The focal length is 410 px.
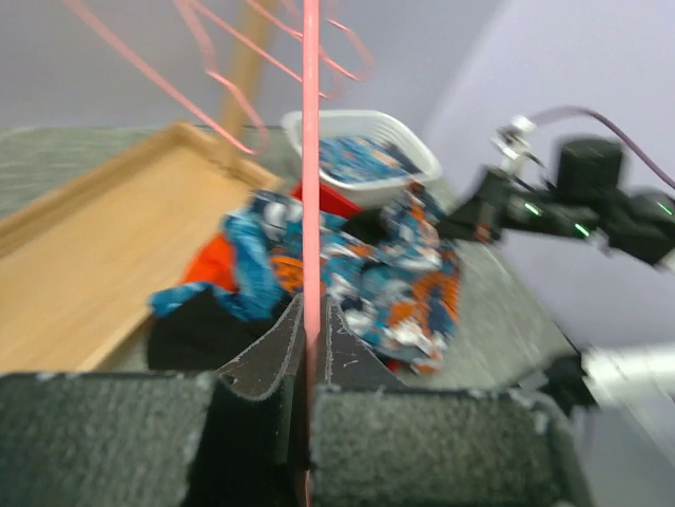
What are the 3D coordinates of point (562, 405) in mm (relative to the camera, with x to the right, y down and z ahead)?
(347, 228, 625)

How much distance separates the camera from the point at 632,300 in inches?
32.48

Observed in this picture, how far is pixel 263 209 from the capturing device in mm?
588

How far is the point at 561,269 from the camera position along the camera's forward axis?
3.066 feet

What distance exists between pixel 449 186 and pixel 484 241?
624 millimetres

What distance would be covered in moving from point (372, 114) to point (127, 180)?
59.7 cm

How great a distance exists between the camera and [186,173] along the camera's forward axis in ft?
2.559

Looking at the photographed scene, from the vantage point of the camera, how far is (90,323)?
54.5 centimetres

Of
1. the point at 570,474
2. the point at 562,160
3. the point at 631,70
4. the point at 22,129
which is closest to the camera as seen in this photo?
the point at 570,474

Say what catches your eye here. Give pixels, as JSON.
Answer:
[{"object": "hanger", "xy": [310, 160]}]

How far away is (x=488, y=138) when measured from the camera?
1044 mm

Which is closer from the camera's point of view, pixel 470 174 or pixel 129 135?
pixel 129 135

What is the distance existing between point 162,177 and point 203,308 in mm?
343

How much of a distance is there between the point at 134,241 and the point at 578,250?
887mm

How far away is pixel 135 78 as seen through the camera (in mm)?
753

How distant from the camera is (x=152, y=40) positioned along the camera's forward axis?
2.368ft

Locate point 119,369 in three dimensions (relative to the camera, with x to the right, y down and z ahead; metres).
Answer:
(-0.274, 0.143, 0.518)

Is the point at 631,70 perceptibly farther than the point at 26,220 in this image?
Yes
